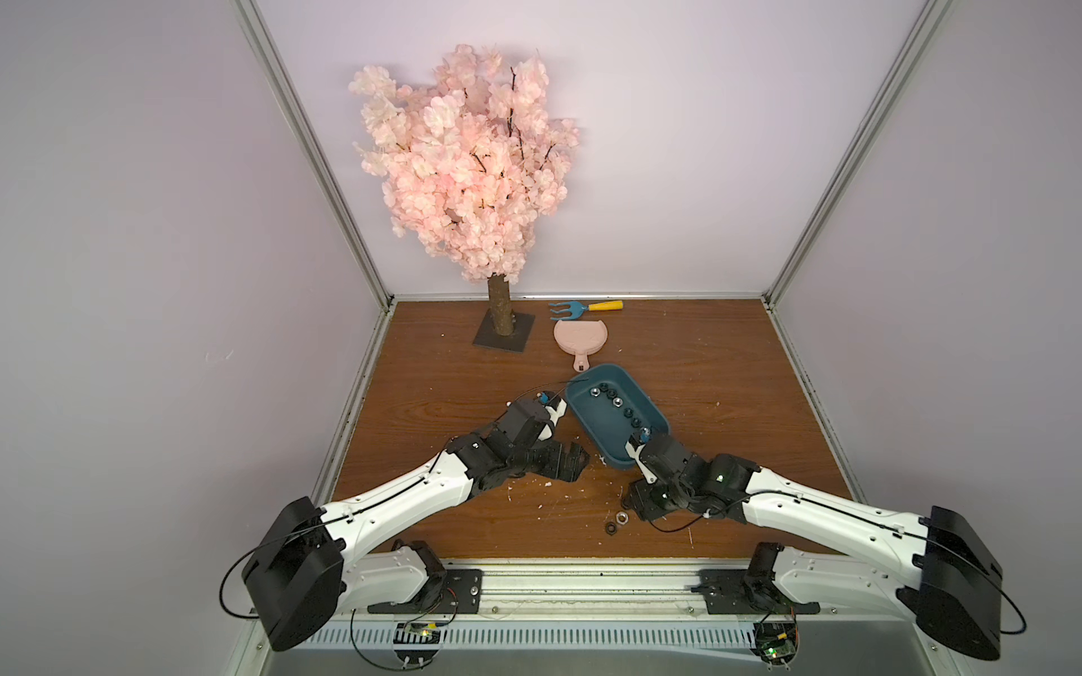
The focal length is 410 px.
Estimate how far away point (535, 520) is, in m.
0.834
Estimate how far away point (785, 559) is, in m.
0.634
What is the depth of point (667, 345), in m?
1.123
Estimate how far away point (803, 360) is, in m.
1.135
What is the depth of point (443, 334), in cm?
115.4
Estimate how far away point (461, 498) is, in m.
0.556
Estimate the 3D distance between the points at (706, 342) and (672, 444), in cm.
57.1
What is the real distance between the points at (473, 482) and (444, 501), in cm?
4.2
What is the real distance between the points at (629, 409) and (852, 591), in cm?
52.0
